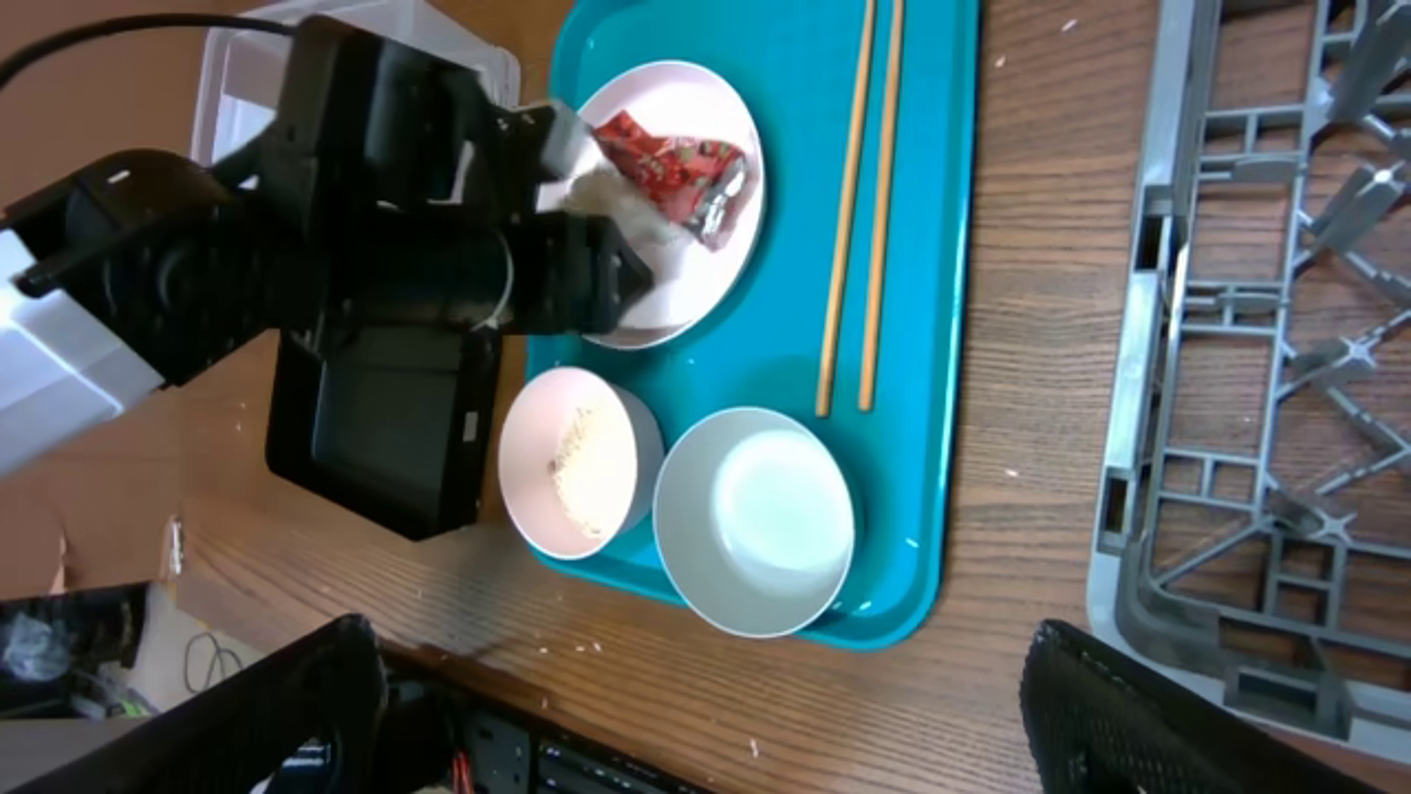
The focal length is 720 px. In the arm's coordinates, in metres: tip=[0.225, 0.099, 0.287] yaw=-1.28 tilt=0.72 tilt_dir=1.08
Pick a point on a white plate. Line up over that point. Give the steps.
White plate: at (673, 95)
Spot straight below the gripper: (1029, 496)
Offset right in the picture: about -0.203 m
Offset up in the picture: about 0.247 m
Picture right, in the arm's axes = (cos(yaw), sin(yaw)) = (cos(-1.28), sin(-1.28)) = (0.287, -0.958)
Picture up, in the arm's axes = (-sin(yaw), cos(yaw)) = (0.958, 0.287)
Move = offset right * picture right + offset up * picture up = -0.203 * (0.287, -0.958) + 0.247 * (0.958, 0.287) = (0.178, 0.265) m
Goal = tip + move = (0.225, 0.099) + (0.178, 0.265) = (0.403, 0.364) m
Distance to move = sqrt(0.178^2 + 0.265^2) = 0.319 m
Lined up before the move (within 0.02 m)? 0.319 >= 0.02, so no
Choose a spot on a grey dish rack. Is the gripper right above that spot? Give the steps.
Grey dish rack: at (1251, 532)
Spot straight below the gripper: (1029, 496)
Offset right in the picture: about 0.085 m
Offset up in the picture: about -0.010 m
Picture right, in the arm's axes = (cos(yaw), sin(yaw)) = (cos(-1.28), sin(-1.28)) = (0.287, -0.958)
Picture up, in the arm's axes = (-sin(yaw), cos(yaw)) = (0.958, 0.287)
Move = offset right * picture right + offset up * picture up = 0.085 * (0.287, -0.958) + (-0.010) * (0.958, 0.287) = (0.015, -0.084) m
Goal = tip + move = (0.225, 0.099) + (0.015, -0.084) = (0.240, 0.015) m
Distance to move = sqrt(0.015^2 + (-0.084)^2) = 0.085 m
Lined up (within 0.02 m)? 0.085 >= 0.02, so no
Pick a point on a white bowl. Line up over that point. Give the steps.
White bowl: at (757, 528)
Spot straight below the gripper: (1029, 496)
Offset right in the picture: about -0.146 m
Offset up in the picture: about -0.025 m
Picture right, in the arm's axes = (cos(yaw), sin(yaw)) = (cos(-1.28), sin(-1.28)) = (0.287, -0.958)
Picture up, in the arm's axes = (-sin(yaw), cos(yaw)) = (0.958, 0.287)
Move = offset right * picture right + offset up * picture up = -0.146 * (0.287, -0.958) + (-0.025) * (0.958, 0.287) = (-0.066, 0.133) m
Goal = tip + move = (0.225, 0.099) + (-0.066, 0.133) = (0.159, 0.232) m
Distance to move = sqrt((-0.066)^2 + 0.133^2) = 0.148 m
Lined up before the move (within 0.02 m)? 0.148 >= 0.02, so no
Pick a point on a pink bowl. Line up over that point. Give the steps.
Pink bowl: at (565, 389)
Spot straight below the gripper: (1029, 496)
Offset right in the picture: about -0.283 m
Offset up in the picture: about 0.061 m
Picture right, in the arm's axes = (cos(yaw), sin(yaw)) = (cos(-1.28), sin(-1.28)) = (0.287, -0.958)
Picture up, in the arm's axes = (-sin(yaw), cos(yaw)) = (0.958, 0.287)
Move = offset right * picture right + offset up * picture up = -0.283 * (0.287, -0.958) + 0.061 * (0.958, 0.287) = (-0.023, 0.289) m
Goal = tip + move = (0.225, 0.099) + (-0.023, 0.289) = (0.202, 0.388) m
Distance to move = sqrt((-0.023)^2 + 0.289^2) = 0.290 m
Lined up before the move (within 0.02 m)? 0.290 >= 0.02, so no
